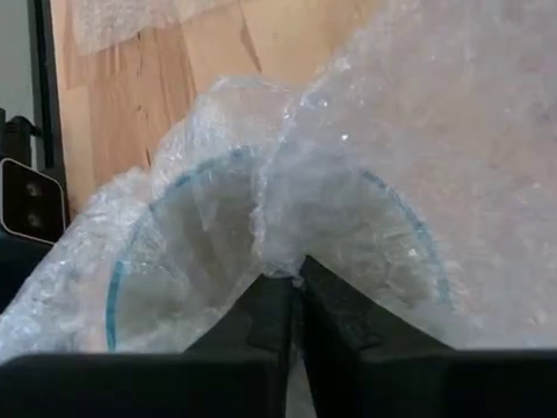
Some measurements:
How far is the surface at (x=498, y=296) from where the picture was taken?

~7.0 in

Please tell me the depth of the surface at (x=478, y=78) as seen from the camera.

~8.3 in

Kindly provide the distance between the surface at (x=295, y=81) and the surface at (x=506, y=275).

~6.0 in

